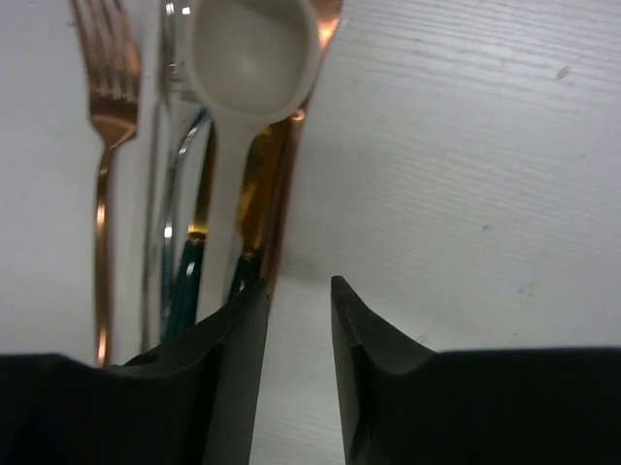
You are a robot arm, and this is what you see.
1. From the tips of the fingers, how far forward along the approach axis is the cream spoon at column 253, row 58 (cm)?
5.7
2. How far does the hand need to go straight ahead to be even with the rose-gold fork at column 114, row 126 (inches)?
2.5
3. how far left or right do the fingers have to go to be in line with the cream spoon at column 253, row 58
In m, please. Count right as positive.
-0.016
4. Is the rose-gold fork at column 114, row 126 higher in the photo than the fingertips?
yes
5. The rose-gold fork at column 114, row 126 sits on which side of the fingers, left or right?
left
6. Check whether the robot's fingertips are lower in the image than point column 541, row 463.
no
